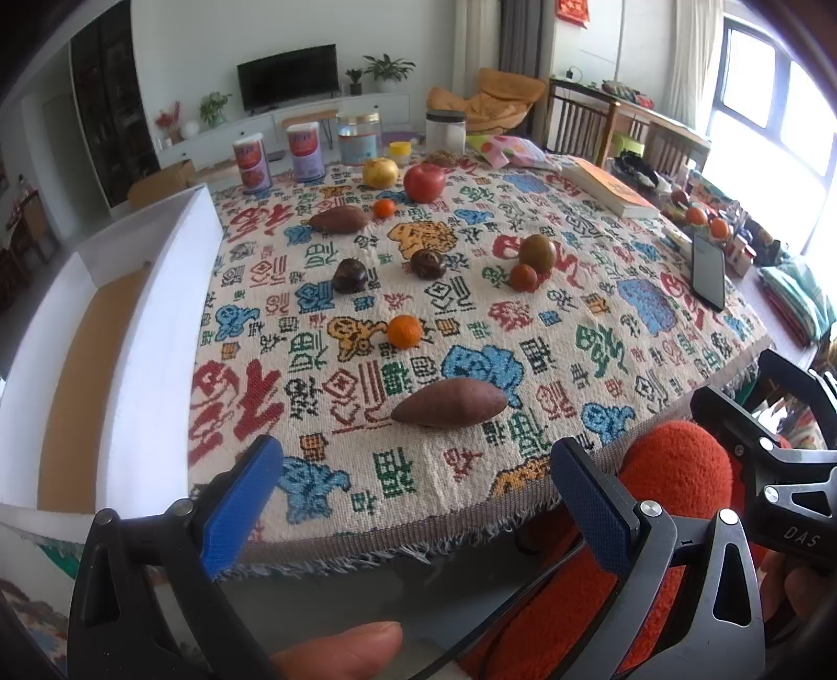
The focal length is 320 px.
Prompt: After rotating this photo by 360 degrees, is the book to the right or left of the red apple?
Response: right

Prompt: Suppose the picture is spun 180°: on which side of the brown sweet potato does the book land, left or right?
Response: left

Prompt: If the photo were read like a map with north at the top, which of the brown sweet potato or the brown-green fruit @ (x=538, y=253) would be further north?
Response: the brown-green fruit

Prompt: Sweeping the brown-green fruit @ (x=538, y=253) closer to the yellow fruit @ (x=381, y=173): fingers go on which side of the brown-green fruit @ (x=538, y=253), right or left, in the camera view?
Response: right

